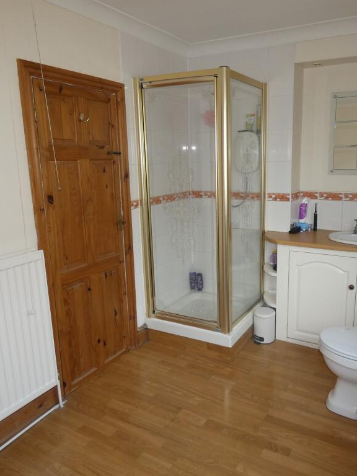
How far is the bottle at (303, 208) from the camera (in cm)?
321.2
